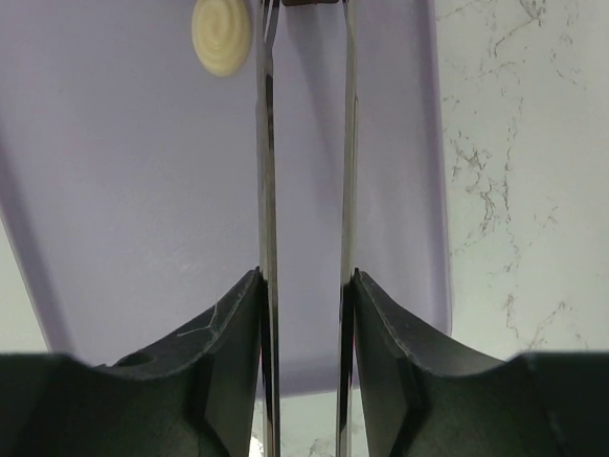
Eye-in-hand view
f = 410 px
Query: How far away does the point at column 546, row 227 sit from the point where this was shot? Use a full sentence.
Result: Judging by eye, the point at column 546, row 227 is 22.0 cm from the camera.
Query: In this picture, how far from the camera is the point at column 404, row 317? Use a full sentence.
Result: The point at column 404, row 317 sits 9.9 cm from the camera.
Query: The point at column 404, row 317 from the point at column 546, row 227, distance? Use a full sentence.
Result: As the crow flies, the point at column 404, row 317 to the point at column 546, row 227 is 16.4 cm.
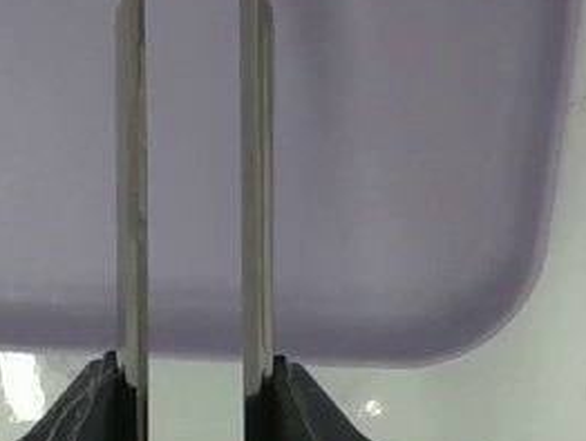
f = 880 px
Query: How far away does the point at column 19, row 115 sit from the point where this was shot? Use a full sentence.
Result: Judging by eye, the point at column 19, row 115 is 22.1 cm from the camera.
Query: In this picture, how far from the camera is the point at column 10, row 50? Use a full sentence.
Result: The point at column 10, row 50 sits 21.6 cm from the camera.
Query: The point at column 10, row 50 from the point at column 542, row 151, distance? Use a full sentence.
Result: As the crow flies, the point at column 10, row 50 to the point at column 542, row 151 is 13.5 cm.
